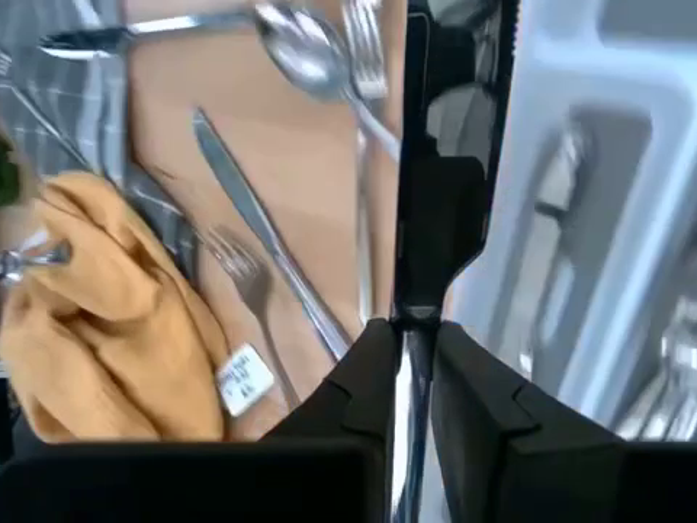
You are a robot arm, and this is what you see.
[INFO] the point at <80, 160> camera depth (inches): 14.7
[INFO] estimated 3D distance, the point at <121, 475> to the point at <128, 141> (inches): 14.4
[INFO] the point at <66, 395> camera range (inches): 14.5
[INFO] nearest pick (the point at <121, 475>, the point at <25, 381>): point at <121, 475>
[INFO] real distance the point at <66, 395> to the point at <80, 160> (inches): 7.1
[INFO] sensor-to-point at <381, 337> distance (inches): 3.7
